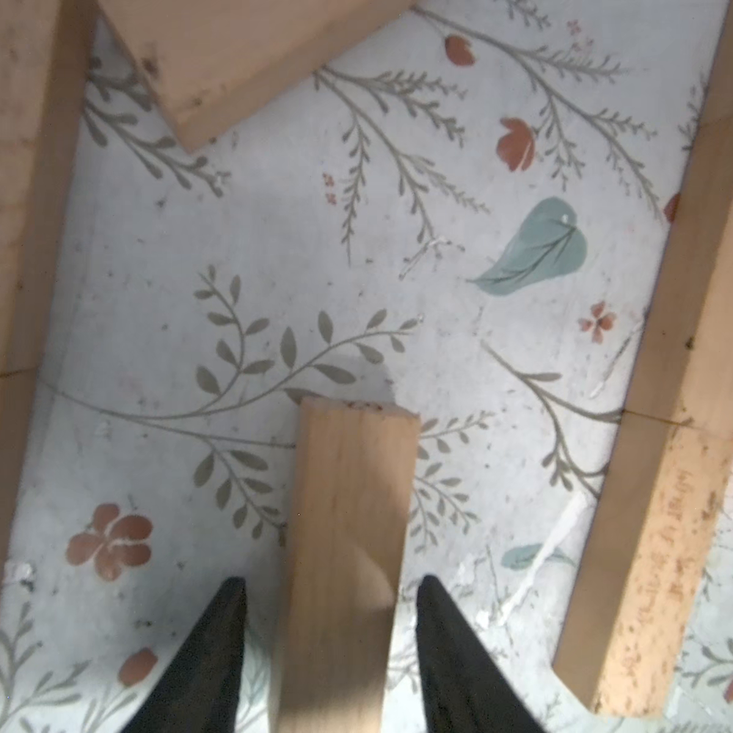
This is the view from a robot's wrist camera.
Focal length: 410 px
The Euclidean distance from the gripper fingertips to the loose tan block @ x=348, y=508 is 2.9 cm.
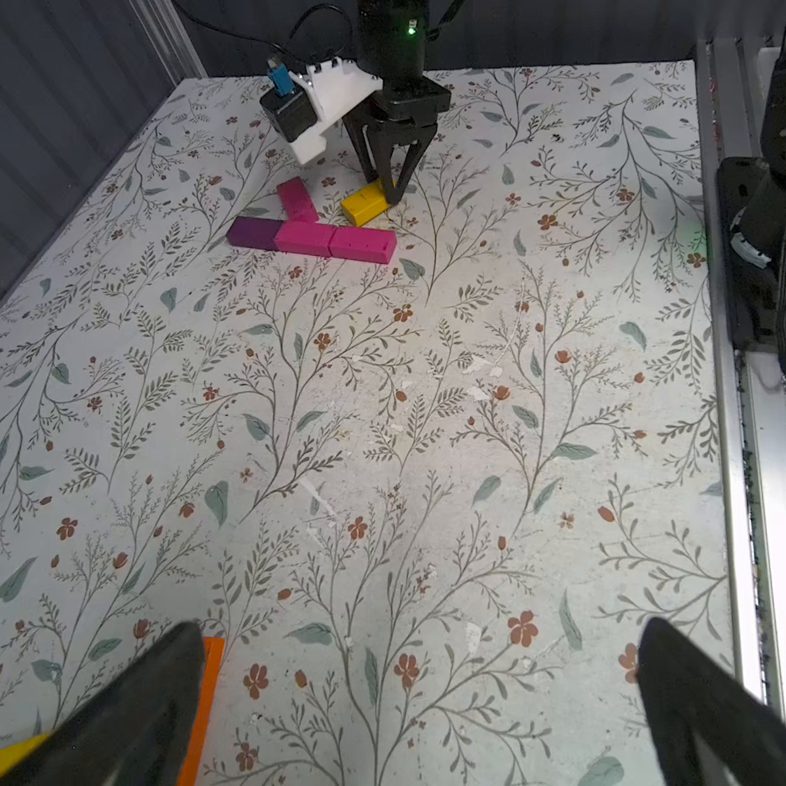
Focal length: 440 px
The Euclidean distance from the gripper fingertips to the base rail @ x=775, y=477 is 30.0 cm.
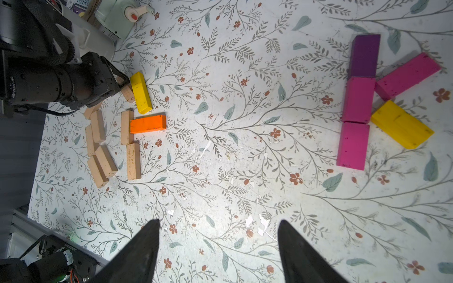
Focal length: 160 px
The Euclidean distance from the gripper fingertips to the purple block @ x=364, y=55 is 29.9 cm.
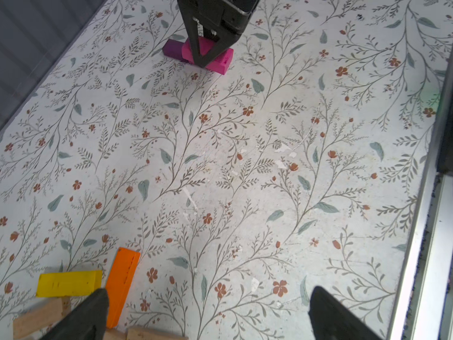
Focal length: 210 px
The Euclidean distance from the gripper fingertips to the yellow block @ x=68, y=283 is 28.0 cm.
